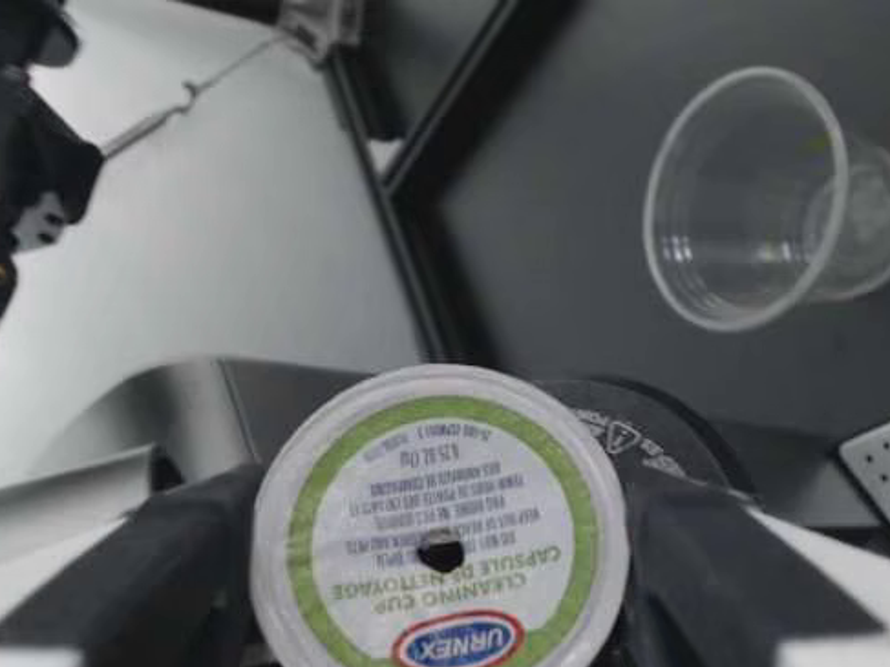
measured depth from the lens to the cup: 0.478 metres
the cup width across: 0.095 metres
